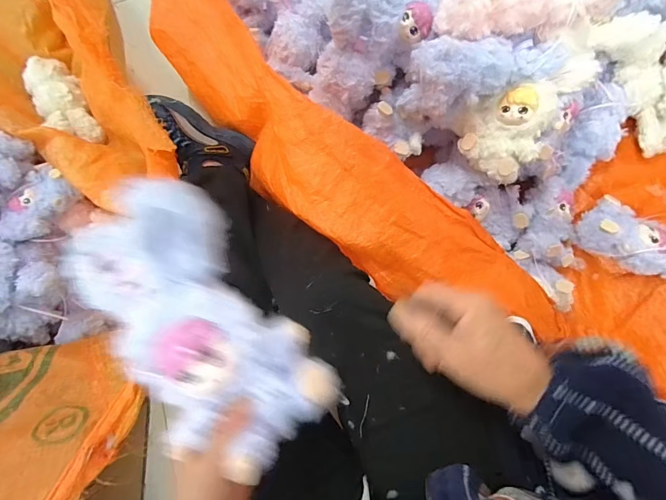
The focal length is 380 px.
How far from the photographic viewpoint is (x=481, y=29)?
53.4 cm

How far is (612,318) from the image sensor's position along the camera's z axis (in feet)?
2.226

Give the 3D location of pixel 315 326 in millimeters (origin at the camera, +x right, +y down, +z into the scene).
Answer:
(-18, 77, 377)

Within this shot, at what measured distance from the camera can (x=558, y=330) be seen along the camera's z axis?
47.5 cm

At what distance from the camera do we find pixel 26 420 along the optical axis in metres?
0.476

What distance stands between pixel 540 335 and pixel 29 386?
68.8cm

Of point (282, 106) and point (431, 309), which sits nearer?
point (431, 309)

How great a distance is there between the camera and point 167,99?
63.3cm

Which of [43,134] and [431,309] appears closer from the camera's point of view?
[431,309]

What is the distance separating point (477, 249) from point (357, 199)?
168 millimetres

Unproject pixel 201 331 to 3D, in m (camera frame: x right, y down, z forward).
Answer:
(-0.094, 0.058, 0.262)

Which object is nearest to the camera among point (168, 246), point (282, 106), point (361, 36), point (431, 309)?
point (168, 246)

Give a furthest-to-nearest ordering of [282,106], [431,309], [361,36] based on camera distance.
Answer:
1. [361,36]
2. [282,106]
3. [431,309]

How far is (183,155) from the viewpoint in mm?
625

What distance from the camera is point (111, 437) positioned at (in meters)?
0.432

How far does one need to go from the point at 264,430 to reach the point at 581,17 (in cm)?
65.6

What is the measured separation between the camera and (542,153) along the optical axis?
1.906 ft

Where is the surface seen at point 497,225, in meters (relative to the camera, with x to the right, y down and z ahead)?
(0.287, -0.044, 0.682)

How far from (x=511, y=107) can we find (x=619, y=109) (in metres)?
0.248

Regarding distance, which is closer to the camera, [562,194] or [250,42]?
[250,42]

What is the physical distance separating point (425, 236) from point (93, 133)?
2.405 ft

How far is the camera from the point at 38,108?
761 millimetres

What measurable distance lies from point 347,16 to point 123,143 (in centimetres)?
51.9
